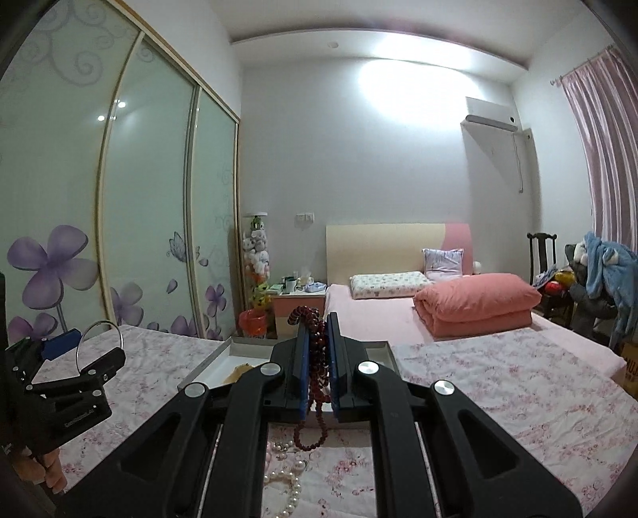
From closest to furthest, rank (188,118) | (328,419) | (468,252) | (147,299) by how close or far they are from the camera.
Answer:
(328,419)
(147,299)
(188,118)
(468,252)

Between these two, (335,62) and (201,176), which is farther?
(335,62)

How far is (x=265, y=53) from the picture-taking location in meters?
1.986

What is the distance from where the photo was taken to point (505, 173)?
2103mm

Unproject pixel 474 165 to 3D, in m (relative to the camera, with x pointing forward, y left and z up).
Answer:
(2.135, -1.684, 1.017)

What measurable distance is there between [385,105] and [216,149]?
5.743 feet

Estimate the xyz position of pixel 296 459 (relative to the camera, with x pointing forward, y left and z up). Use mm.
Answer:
(208, 25, -225)

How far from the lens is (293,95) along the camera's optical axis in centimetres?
223.1

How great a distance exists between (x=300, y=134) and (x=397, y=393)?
8.424 feet

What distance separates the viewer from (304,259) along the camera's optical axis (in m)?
2.366

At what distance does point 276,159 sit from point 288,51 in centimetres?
135.4

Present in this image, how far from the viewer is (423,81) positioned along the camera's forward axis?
6.834 ft

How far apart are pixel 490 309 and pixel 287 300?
1554 millimetres

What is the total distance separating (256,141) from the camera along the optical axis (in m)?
2.308

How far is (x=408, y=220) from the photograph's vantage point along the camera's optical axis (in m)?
2.251

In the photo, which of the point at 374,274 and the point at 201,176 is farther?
the point at 374,274

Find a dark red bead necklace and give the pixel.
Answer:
[315,359]

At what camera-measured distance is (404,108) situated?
7.046ft
